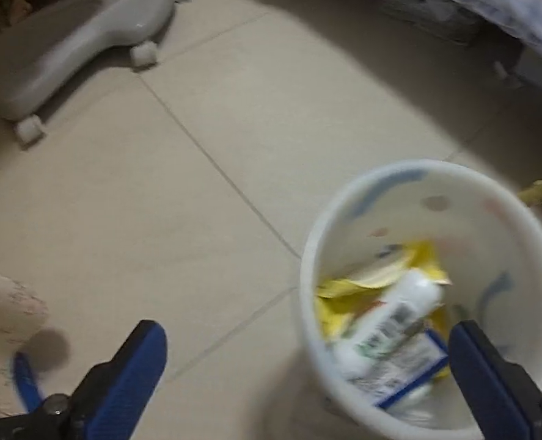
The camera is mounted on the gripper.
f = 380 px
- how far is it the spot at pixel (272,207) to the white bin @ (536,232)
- 41.4 centimeters
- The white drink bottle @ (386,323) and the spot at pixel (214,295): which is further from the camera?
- the spot at pixel (214,295)
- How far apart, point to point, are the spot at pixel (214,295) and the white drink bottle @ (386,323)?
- 30.9 centimeters
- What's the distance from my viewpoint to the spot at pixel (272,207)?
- 58.8 centimeters
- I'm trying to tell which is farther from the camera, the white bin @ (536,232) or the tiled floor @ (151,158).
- the tiled floor
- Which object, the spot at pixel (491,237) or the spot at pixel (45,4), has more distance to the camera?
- the spot at pixel (45,4)
